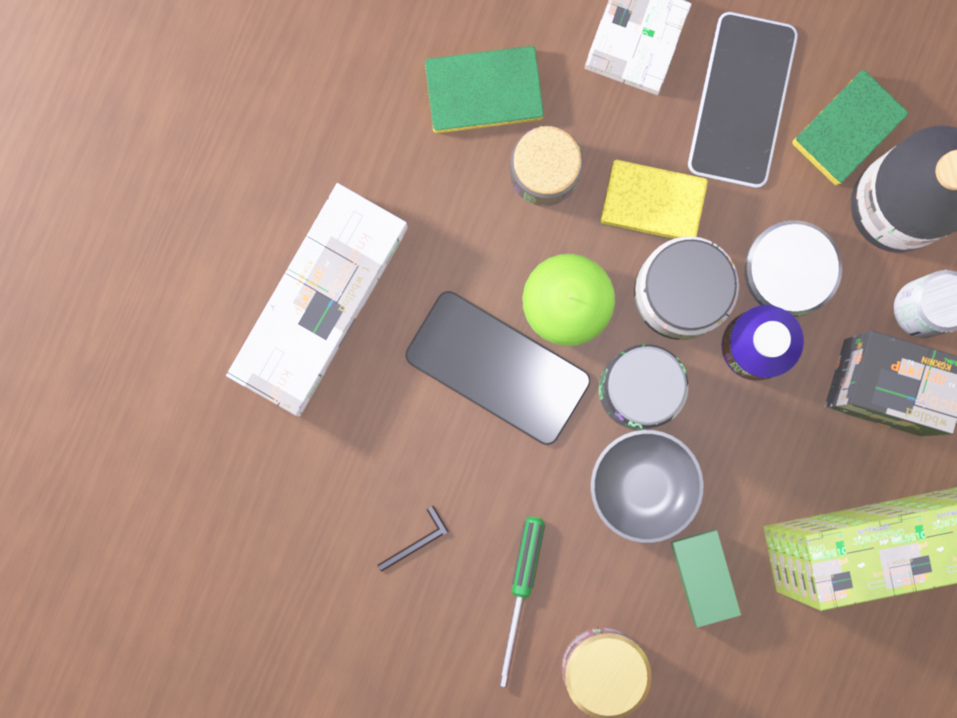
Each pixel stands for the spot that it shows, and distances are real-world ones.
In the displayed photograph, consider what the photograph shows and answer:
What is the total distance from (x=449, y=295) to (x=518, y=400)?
0.370ft

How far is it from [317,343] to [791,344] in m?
0.414

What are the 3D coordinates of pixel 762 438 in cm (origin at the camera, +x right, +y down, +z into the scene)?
(25.6, 7.1, 257.5)

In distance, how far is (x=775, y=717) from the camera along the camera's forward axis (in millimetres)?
2566

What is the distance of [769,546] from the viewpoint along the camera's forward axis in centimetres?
255.6

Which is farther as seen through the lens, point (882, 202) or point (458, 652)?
point (458, 652)

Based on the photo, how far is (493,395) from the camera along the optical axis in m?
2.568

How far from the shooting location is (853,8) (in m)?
2.589

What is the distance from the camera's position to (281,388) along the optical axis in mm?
2507

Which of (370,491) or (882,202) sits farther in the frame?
(370,491)

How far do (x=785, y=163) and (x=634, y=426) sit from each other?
0.300 metres

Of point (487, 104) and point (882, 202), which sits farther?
point (487, 104)

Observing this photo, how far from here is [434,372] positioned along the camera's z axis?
2.568 m

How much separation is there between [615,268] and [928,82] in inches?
13.00

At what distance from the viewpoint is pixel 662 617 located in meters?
2.569

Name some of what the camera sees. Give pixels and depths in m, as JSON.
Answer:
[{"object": "can", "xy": [606, 672], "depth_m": 2.457}, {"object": "jar", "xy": [686, 288], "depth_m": 2.455}]

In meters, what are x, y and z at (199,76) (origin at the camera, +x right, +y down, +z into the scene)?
(-0.252, -0.256, 2.585)

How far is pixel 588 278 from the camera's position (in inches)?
98.81
